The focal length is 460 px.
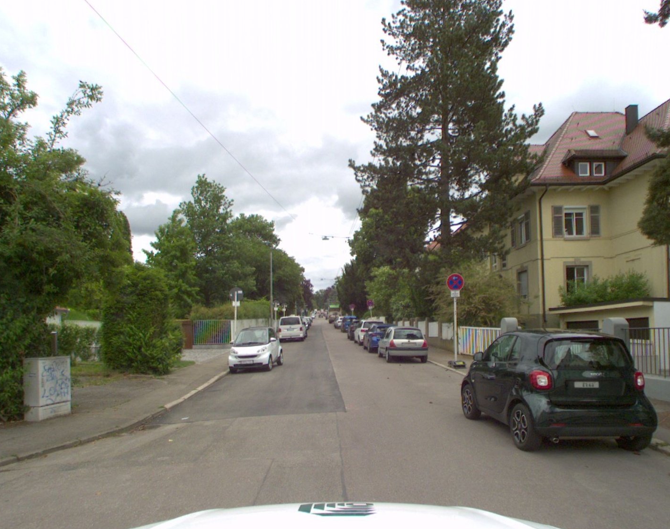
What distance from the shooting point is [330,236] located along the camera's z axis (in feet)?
104

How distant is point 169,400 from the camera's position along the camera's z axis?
9.95 m

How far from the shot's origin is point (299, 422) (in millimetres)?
7102

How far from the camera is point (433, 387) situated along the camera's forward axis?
35.7 feet

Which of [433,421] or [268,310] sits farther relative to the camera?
[268,310]

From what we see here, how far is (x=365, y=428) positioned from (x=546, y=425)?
2.48m

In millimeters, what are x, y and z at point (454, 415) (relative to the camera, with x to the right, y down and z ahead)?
(2059, 2574, 7665)

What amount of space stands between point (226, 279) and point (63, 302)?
3148 centimetres

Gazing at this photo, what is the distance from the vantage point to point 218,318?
2769 cm

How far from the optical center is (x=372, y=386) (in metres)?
11.0

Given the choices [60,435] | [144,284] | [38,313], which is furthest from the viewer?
[144,284]

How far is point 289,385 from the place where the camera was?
1161 centimetres

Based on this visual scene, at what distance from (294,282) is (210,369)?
3985 centimetres

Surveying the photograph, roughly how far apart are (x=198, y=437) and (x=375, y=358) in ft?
43.9

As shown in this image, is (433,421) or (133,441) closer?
(133,441)

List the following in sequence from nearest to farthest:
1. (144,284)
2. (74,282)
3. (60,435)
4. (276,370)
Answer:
(60,435) → (74,282) → (144,284) → (276,370)

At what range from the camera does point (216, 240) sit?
134 feet

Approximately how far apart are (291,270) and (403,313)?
2135 cm

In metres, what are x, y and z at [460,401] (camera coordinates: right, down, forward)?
(2.51, 2.73, 8.95)

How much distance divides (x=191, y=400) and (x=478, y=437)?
6.56m

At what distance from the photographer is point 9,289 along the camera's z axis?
767cm

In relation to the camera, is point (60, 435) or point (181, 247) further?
point (181, 247)

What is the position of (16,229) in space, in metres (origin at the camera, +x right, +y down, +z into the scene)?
(-4.91, -0.50, 7.15)
